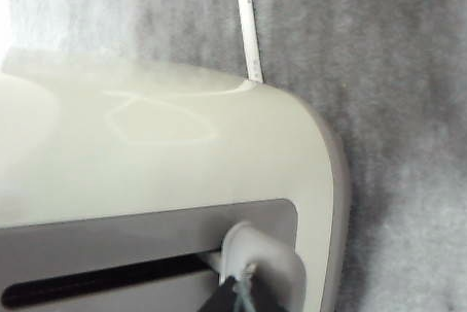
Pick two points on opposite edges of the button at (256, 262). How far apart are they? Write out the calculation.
Real span ≈ 2.8 cm
Edge pixels: (222, 247), (305, 285)
Apparent span = sqrt((305 - 222)^2 + (285 - 247)^2) = 91 px
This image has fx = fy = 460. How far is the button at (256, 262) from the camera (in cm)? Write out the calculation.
Depth = focal length * real span / apparent span = 460 * 2.8 / 91 = 14.2 cm
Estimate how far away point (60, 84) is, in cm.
13.5
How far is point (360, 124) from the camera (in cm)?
18.2
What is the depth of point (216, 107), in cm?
16.0
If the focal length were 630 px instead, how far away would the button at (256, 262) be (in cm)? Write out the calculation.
Depth = focal length * real span / apparent span = 630 * 2.8 / 91 = 19.4 cm
